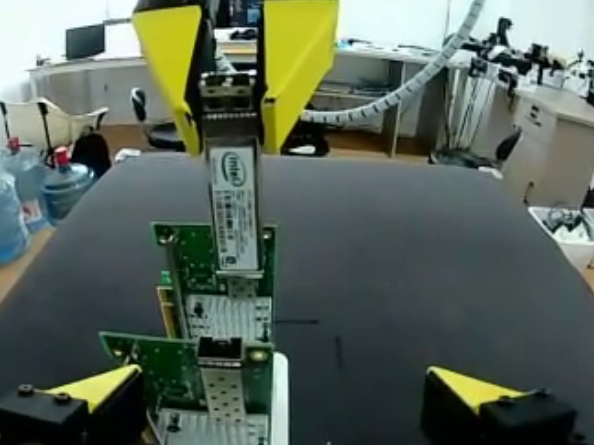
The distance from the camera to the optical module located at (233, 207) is 122 millimeters.
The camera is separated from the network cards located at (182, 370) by 135 millimeters.
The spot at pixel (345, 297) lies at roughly 371 millimeters from the camera.
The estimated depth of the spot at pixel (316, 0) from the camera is 121 millimeters.
